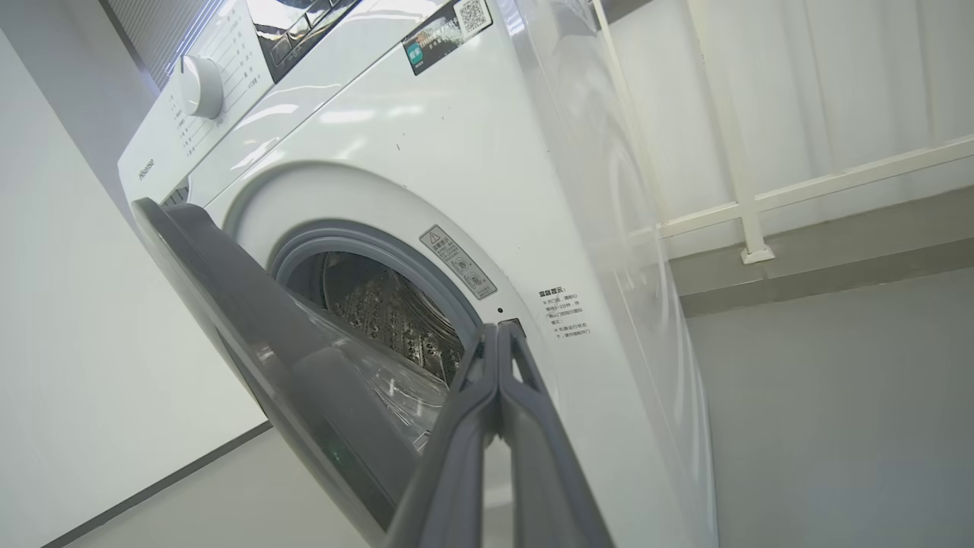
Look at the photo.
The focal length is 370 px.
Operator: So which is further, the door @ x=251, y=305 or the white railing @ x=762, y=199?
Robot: the white railing
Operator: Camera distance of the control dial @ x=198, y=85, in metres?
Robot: 0.320 metres
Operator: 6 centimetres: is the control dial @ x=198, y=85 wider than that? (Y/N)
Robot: N
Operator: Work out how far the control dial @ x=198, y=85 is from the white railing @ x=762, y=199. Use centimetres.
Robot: 100.8 centimetres
